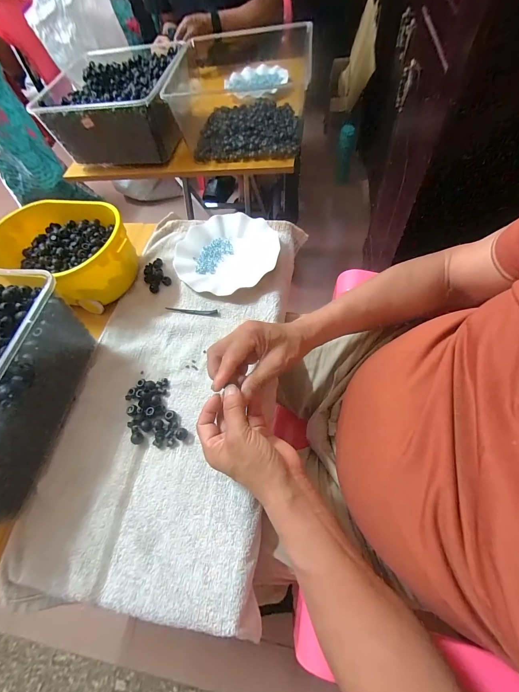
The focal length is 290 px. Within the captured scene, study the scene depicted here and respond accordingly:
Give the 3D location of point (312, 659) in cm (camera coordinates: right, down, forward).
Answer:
(5.0, 30.0, 27.7)

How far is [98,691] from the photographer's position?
643 millimetres

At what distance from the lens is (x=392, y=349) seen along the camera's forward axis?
34.9 centimetres

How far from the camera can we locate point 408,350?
0.317 metres

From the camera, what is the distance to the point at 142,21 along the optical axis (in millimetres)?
1240

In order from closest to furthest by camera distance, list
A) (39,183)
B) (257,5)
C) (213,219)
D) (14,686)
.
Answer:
(213,219) < (14,686) < (257,5) < (39,183)

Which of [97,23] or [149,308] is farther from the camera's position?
[97,23]

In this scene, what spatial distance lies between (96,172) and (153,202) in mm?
844

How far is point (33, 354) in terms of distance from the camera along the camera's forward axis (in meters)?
0.346

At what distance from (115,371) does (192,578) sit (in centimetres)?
28.5

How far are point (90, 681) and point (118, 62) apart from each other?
1.491m

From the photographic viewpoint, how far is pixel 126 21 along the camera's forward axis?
48.80 inches

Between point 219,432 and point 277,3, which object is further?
point 277,3

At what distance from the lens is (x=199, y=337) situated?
1.491 ft

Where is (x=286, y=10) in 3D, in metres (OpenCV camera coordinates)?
(0.097, -1.194, 1.043)

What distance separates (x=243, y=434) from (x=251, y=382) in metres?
0.065

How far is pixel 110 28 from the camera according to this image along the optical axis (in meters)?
0.992

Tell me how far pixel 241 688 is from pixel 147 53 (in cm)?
149.4

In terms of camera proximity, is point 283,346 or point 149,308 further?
point 149,308

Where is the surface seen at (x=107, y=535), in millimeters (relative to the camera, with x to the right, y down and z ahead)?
(-179, 223, 338)

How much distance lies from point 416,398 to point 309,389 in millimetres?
221

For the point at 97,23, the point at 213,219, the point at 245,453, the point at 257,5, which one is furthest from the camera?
the point at 97,23

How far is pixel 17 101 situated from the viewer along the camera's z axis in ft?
3.416
